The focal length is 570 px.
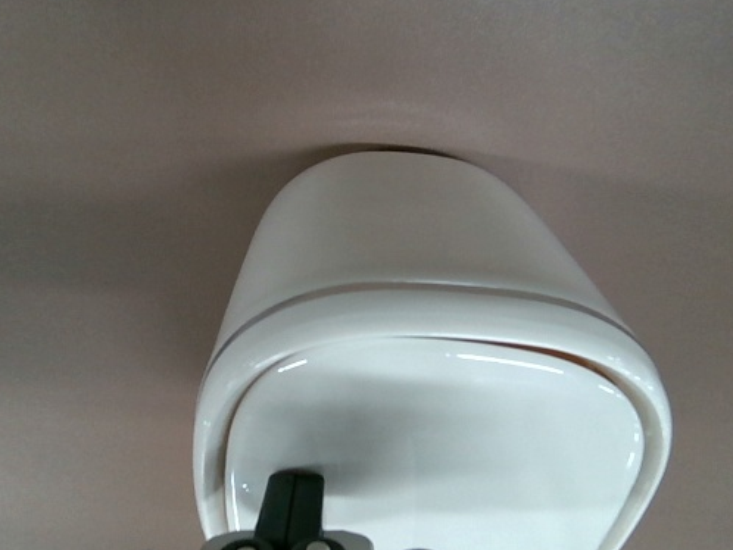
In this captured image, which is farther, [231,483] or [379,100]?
[379,100]

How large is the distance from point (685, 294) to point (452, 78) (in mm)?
163

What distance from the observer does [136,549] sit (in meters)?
0.39

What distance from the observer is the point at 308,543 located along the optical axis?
0.11 metres

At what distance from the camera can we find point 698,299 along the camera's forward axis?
11.44 inches

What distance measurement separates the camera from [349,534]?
0.12 m

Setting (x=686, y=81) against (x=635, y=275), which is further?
(x=635, y=275)

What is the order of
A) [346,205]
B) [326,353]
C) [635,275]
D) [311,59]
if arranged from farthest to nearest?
[635,275] > [311,59] > [346,205] > [326,353]

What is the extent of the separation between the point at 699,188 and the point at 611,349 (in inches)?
6.45

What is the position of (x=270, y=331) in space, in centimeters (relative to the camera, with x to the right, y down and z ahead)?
(-2.3, 1.4, 13.4)

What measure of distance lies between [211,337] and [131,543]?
0.20m

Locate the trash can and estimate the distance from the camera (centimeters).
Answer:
(418, 341), 12.9 centimeters

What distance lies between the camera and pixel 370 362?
0.13 metres

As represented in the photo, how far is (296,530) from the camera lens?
117 millimetres

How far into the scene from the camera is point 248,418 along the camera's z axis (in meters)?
0.14

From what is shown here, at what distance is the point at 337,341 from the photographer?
13.0cm

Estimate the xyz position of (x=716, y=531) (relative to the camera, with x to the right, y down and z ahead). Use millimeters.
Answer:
(237, 175, 389)

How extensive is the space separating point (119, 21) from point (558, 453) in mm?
216
